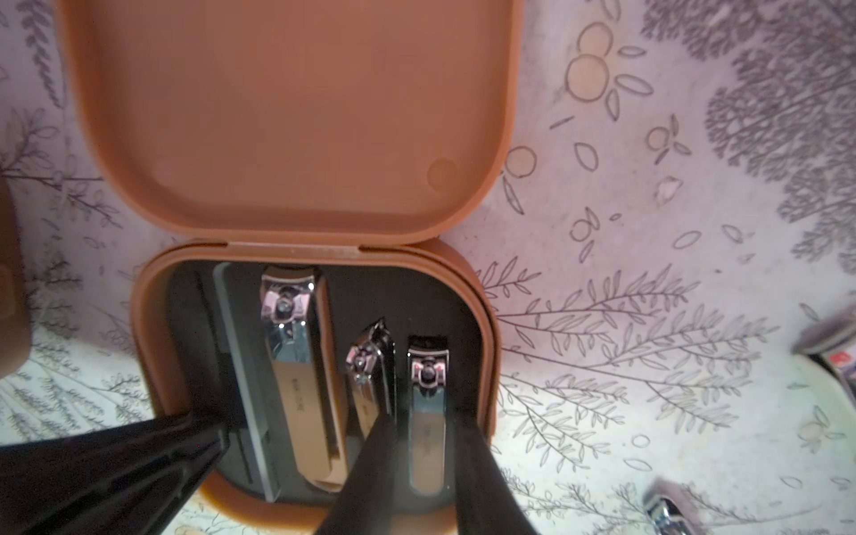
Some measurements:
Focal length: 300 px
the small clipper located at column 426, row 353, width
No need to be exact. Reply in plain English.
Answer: It measures about 12 mm.
